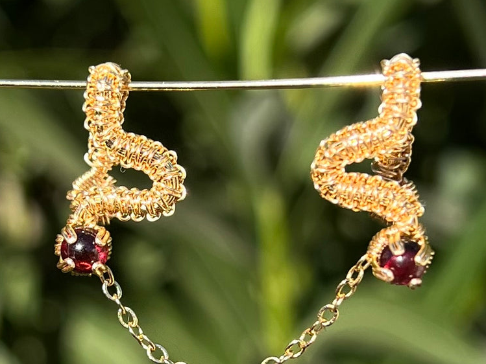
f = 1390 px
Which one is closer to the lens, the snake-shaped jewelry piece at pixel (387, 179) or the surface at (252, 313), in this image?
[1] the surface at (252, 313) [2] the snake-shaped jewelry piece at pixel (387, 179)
2
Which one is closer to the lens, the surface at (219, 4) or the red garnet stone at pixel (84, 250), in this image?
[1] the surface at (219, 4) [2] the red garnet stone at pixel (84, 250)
2
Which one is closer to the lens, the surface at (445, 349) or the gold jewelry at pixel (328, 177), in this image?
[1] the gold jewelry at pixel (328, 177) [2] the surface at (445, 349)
1
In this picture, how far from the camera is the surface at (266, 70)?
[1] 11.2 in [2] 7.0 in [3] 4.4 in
2
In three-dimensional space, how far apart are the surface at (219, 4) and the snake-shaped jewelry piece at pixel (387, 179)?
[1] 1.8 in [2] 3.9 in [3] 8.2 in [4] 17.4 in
1
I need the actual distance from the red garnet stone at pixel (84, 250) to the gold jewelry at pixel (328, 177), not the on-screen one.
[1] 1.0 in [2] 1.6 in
1
